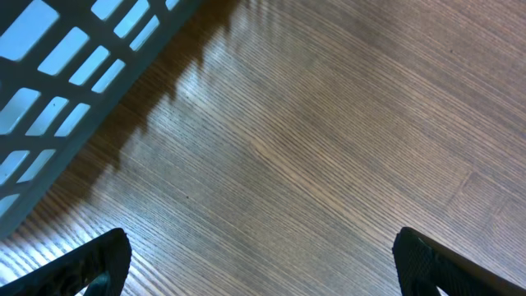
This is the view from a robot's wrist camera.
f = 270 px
Input: Relative to where the hand is now, is the grey basket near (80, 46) left or right?
A. left B. right
Output: A
Input: Depth reading at the grey basket?
A. 94 mm B. 135 mm
Output: B
